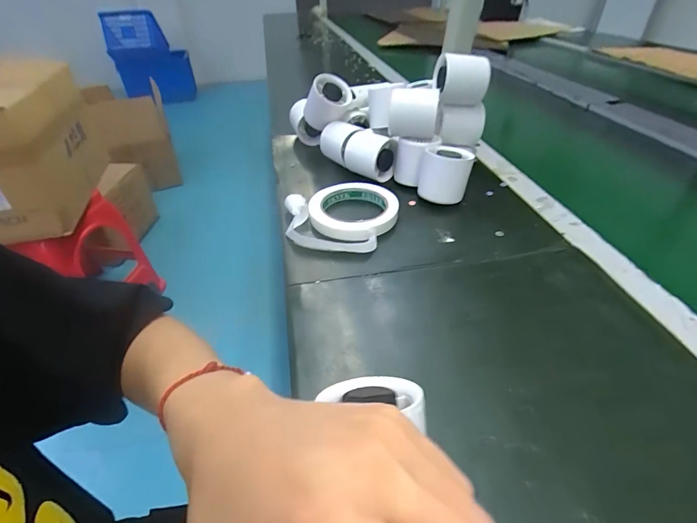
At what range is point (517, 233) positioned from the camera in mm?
411

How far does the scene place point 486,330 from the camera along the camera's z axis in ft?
1.008

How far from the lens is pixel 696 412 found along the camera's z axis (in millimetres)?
254

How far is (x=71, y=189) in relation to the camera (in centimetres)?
93.3

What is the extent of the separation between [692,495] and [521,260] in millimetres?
210

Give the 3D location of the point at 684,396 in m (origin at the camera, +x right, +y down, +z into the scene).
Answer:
(0.239, 0.096, 0.264)

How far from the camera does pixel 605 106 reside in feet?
2.381

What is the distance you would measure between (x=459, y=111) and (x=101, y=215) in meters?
1.072

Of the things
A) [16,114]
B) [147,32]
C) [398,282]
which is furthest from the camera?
[147,32]

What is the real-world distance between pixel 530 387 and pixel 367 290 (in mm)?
153

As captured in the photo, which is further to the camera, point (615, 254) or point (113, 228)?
point (113, 228)

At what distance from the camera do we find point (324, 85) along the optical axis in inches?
20.17

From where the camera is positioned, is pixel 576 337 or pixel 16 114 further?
pixel 16 114

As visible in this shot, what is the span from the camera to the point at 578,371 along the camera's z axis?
276 mm

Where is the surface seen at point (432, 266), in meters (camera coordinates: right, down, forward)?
(0.085, 0.005, 0.374)

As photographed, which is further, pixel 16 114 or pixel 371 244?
pixel 16 114

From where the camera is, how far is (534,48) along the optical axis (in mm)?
1289

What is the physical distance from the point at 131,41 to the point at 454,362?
2785 millimetres

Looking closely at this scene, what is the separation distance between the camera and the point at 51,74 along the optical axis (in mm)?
982

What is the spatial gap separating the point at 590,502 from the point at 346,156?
0.431 metres

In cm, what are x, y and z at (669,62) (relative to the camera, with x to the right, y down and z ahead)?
(85.1, -52.9, 98.4)

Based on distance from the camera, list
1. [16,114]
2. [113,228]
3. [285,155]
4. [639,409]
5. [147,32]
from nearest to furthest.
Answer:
[639,409], [285,155], [16,114], [113,228], [147,32]

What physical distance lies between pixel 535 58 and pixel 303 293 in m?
1.396
